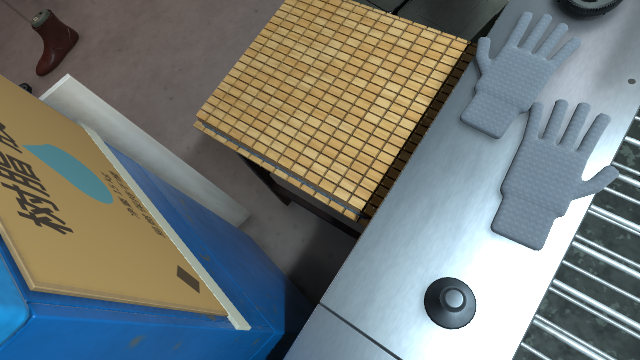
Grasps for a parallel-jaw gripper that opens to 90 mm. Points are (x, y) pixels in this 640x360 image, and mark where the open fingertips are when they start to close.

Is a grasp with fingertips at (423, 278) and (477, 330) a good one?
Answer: Yes

